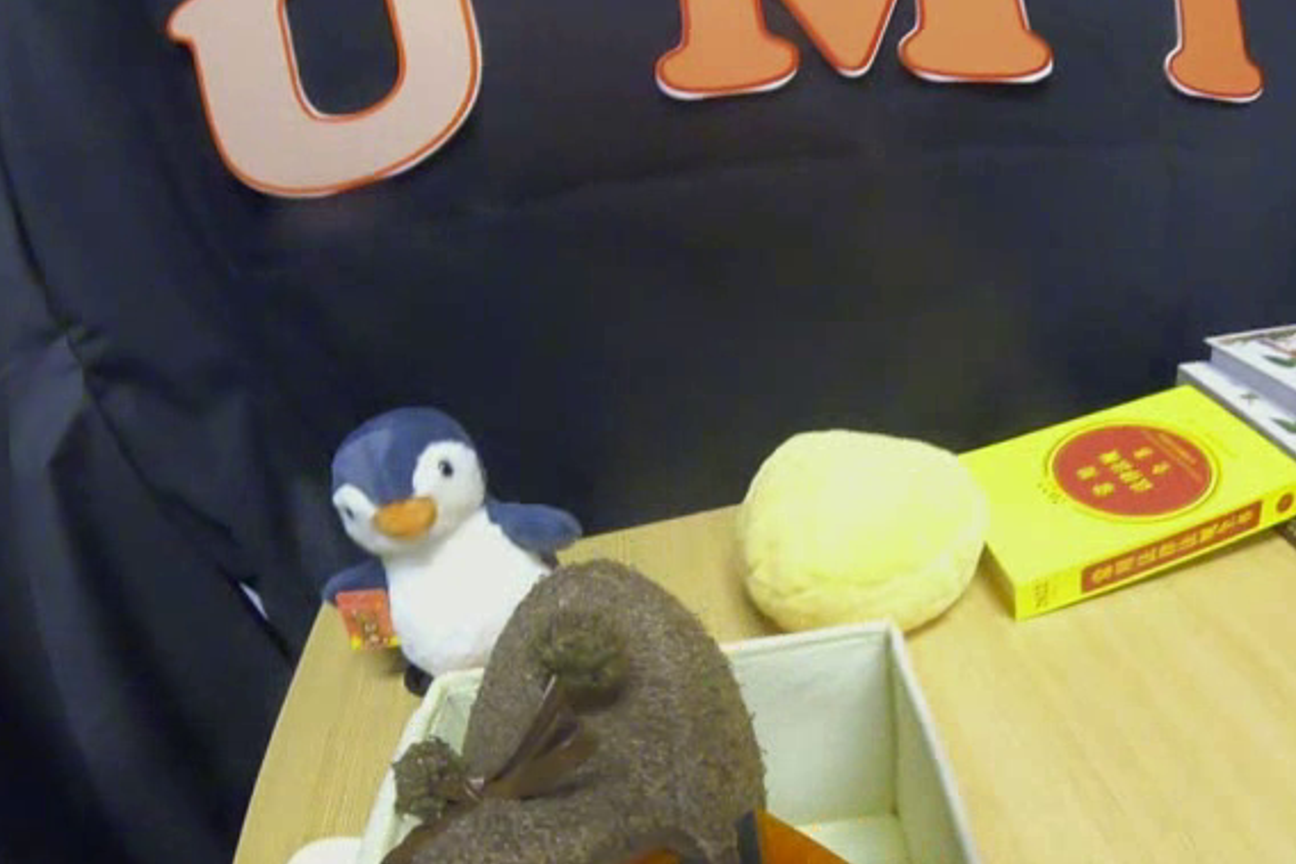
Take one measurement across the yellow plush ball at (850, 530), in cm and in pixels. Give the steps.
Physical span: about 15.2 cm
Opposite edges: (740, 530), (984, 530)
Span in pixels = 984 - 740 = 244 px
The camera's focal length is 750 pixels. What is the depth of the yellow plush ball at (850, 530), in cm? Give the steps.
Distance from the camera = focal length * physical span / span in pixels = 750 * 15.2 / 244 = 46.7 cm
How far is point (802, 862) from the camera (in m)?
0.12
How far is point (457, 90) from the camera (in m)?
0.49
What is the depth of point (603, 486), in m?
0.73
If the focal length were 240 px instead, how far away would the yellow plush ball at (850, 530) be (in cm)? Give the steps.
Distance from the camera = focal length * physical span / span in pixels = 240 * 15.2 / 244 = 15.0 cm
